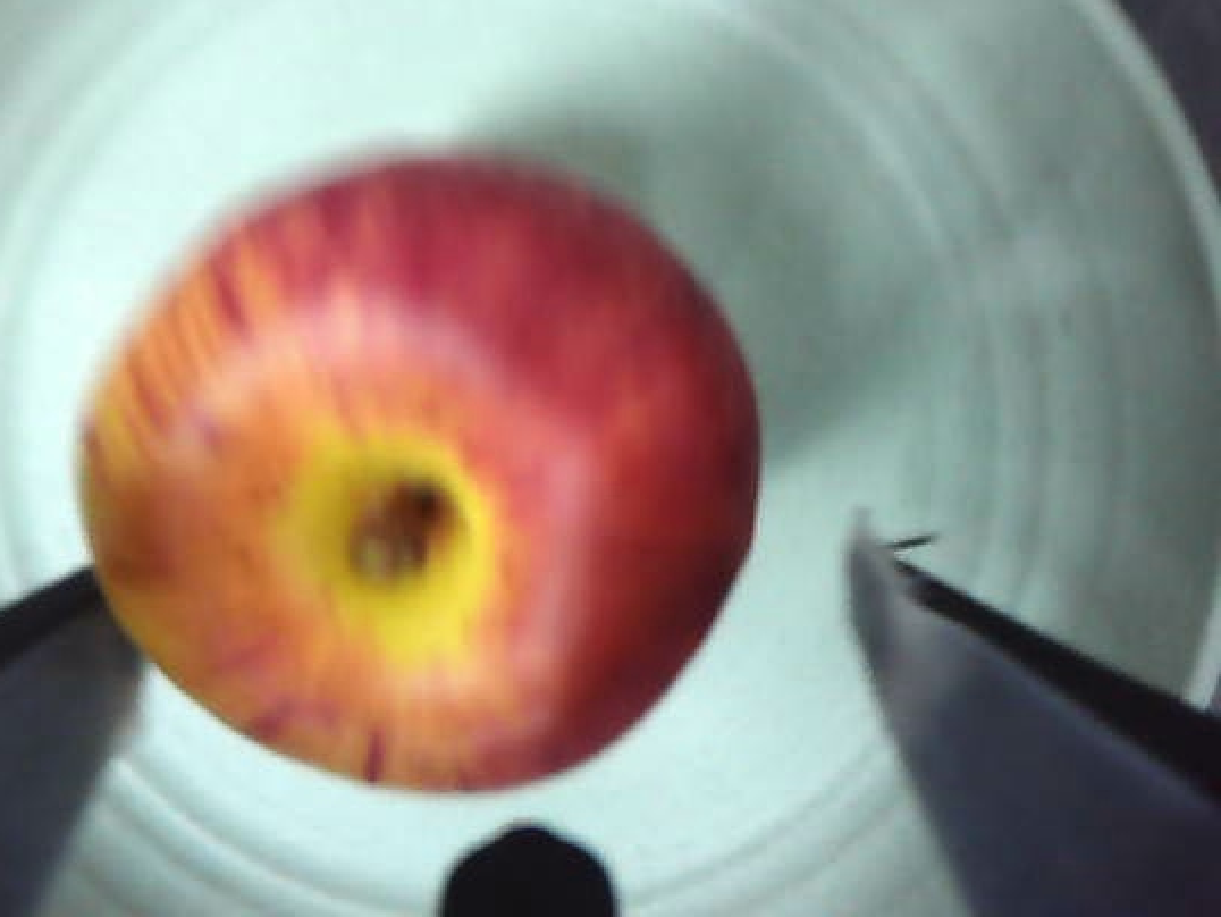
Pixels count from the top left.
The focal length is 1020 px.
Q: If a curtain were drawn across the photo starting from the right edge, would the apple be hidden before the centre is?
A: no
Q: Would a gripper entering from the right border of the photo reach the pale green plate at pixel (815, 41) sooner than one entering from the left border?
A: yes
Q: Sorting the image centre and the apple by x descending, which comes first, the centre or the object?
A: the centre
